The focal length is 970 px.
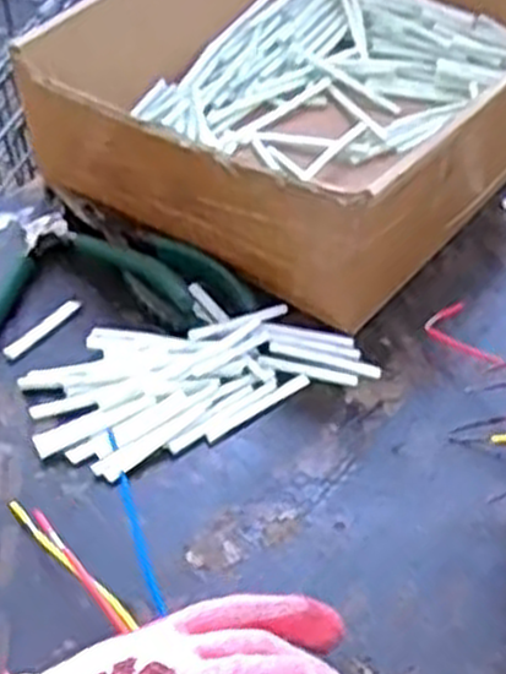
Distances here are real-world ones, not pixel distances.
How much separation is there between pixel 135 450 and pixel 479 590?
7.00 inches

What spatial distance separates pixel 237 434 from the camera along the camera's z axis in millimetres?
486

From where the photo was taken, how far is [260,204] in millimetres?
503

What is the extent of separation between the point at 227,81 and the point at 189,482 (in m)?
0.326

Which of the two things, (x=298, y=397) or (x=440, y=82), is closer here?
(x=298, y=397)

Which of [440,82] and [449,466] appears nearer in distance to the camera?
[449,466]

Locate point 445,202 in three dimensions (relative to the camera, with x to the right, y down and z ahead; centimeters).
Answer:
(10.8, -7.4, 54.9)

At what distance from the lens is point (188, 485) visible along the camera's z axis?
465mm

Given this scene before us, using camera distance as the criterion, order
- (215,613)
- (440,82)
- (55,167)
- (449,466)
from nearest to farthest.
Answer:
(215,613), (449,466), (55,167), (440,82)

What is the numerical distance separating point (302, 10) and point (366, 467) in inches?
15.74

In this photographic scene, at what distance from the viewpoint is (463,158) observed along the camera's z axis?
54.3cm

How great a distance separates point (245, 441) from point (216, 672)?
195 millimetres

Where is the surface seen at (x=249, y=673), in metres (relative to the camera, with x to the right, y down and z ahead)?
(-0.001, 0.106, 0.295)

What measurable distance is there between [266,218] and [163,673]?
0.907 feet

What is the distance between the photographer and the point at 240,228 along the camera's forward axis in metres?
0.533

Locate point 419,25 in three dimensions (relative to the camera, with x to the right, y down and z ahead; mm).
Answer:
(121, -221, 722)

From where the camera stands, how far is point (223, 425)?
1.602 feet

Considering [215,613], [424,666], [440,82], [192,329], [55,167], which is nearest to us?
[215,613]

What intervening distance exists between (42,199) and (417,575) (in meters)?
0.342

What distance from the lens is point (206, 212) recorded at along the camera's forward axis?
54.6 centimetres

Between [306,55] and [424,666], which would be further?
[306,55]

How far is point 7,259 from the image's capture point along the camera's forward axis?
579 mm

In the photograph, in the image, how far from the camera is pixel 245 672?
295mm
